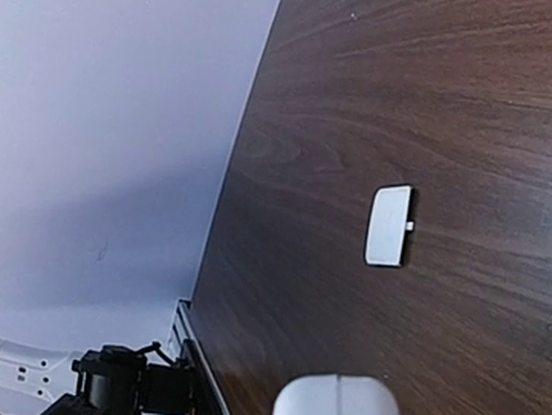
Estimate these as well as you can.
> I'm trying to figure out if the spot at (x=101, y=287) or the spot at (x=451, y=342) is closer to the camera. Which? Answer in a sentence.
Comparing the spot at (x=101, y=287) with the spot at (x=451, y=342), the nearer to the camera is the spot at (x=451, y=342).
> Quick one: the spot at (x=288, y=65) or the spot at (x=246, y=394), which is farther out from the camera? Answer in a sentence.
Given the spot at (x=246, y=394) and the spot at (x=288, y=65), the farther one from the lens is the spot at (x=288, y=65).
> More than 20 inches between the camera and the spot at (x=363, y=368)? Yes or no?
no
> Range to the spot at (x=72, y=13)? No need to be exact. Answer in a sentence.
The distance from the camera to the spot at (x=72, y=13) is 26 inches.
> What's the distance to the spot at (x=153, y=84) from the camera position? No need to be exact. Answer in a sentence.
The estimated depth of the spot at (x=153, y=84) from the camera is 28 inches.
